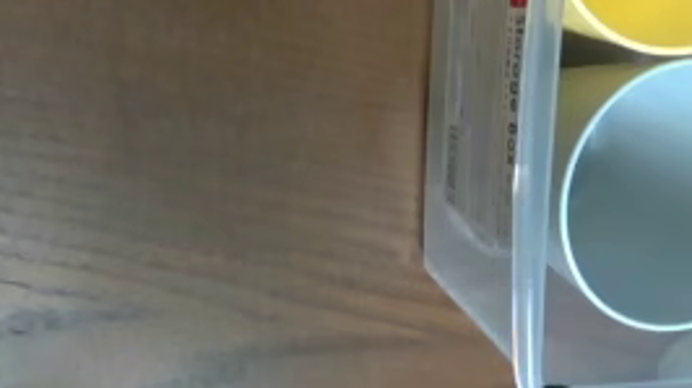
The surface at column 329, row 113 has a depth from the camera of 30.1cm.
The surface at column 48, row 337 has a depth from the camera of 28.8cm.
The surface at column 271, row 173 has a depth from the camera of 30.0cm.
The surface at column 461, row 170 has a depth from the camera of 27.1cm.
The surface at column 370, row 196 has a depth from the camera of 31.3cm.
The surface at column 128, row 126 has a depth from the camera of 28.1cm.
